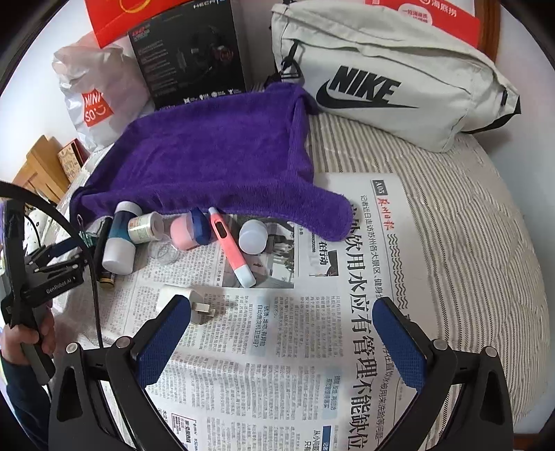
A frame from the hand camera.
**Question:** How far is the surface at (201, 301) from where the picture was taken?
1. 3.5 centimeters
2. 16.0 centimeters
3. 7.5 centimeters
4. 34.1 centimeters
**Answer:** 2

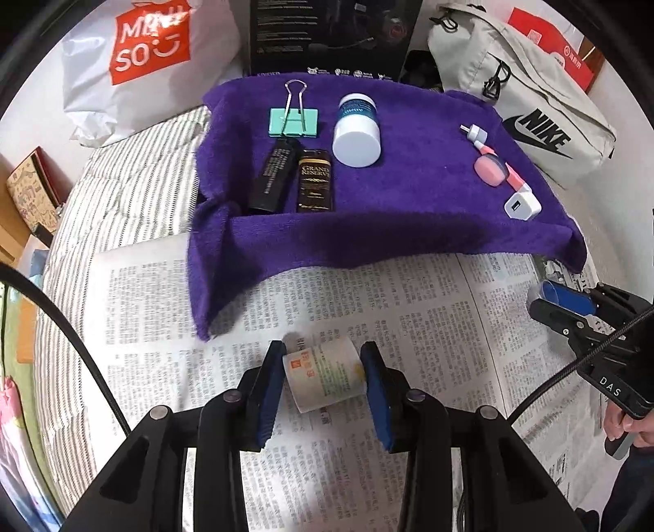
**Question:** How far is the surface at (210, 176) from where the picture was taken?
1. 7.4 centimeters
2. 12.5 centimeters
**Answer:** 2

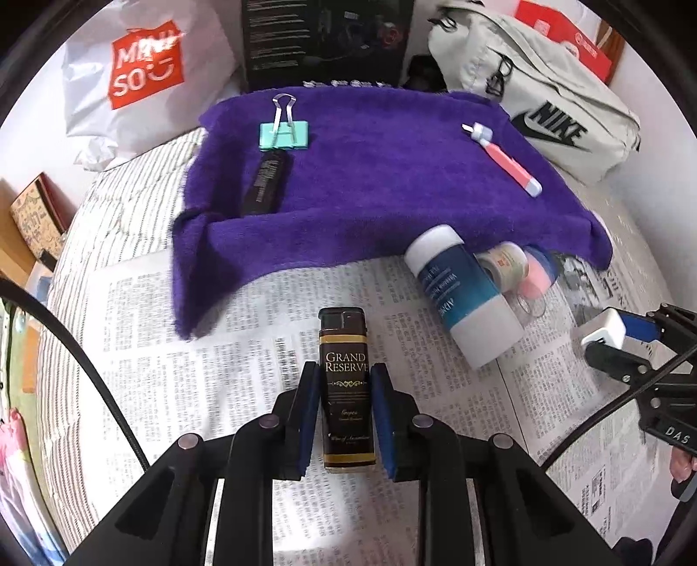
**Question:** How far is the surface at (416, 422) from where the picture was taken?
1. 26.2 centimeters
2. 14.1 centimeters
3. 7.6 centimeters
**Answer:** 3

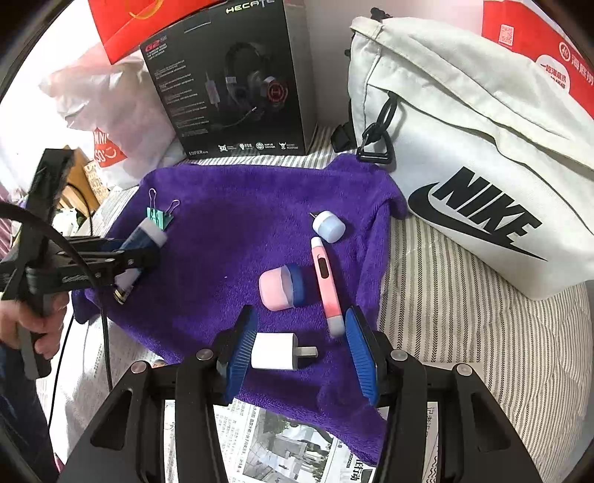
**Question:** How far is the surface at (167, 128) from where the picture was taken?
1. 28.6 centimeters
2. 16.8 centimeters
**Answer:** 1

